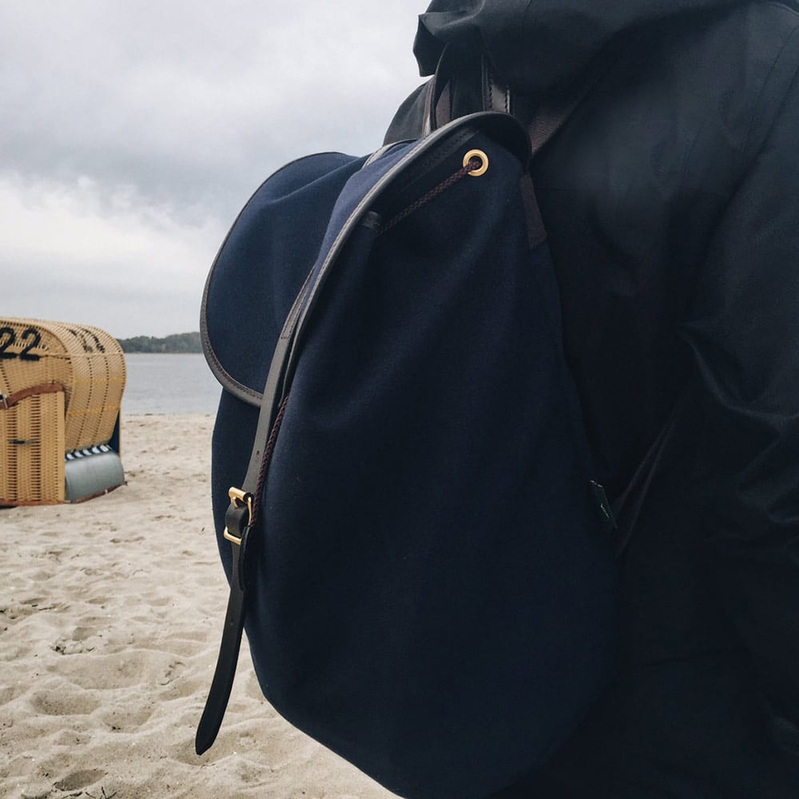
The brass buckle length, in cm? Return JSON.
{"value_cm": 3.8}
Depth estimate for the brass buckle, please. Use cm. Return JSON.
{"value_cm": 78.6}
